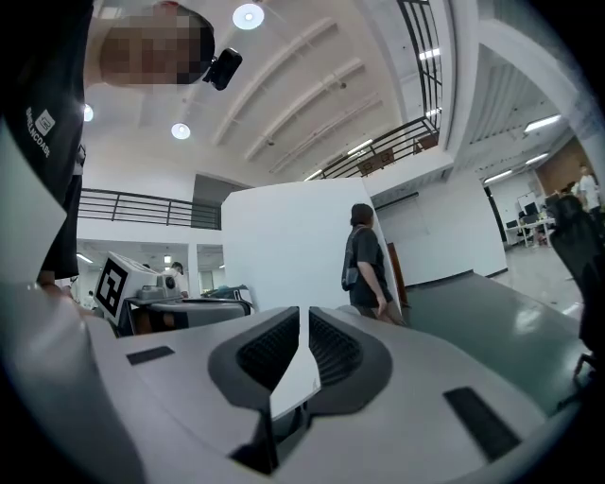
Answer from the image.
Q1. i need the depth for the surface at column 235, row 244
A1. Relative to the camera, the surface at column 235, row 244 sits at a depth of 3.08 m.

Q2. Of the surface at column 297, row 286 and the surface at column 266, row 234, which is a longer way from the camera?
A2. Measured from the camera, the farther of the surface at column 297, row 286 and the surface at column 266, row 234 is the surface at column 266, row 234.

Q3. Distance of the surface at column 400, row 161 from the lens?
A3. Measured from the camera, the surface at column 400, row 161 is 2.44 m away.

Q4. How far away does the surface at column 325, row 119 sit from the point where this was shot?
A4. The range from the camera to the surface at column 325, row 119 is 4.50 m.

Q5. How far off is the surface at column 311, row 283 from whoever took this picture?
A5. From the viewpoint of this photo, the surface at column 311, row 283 is 1.81 m away.

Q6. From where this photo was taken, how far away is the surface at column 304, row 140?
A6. Along the camera's viewing axis, the surface at column 304, row 140 is 5.32 m out.

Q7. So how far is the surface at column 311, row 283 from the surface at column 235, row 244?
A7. The distance from the surface at column 311, row 283 to the surface at column 235, row 244 is 2.13 m.

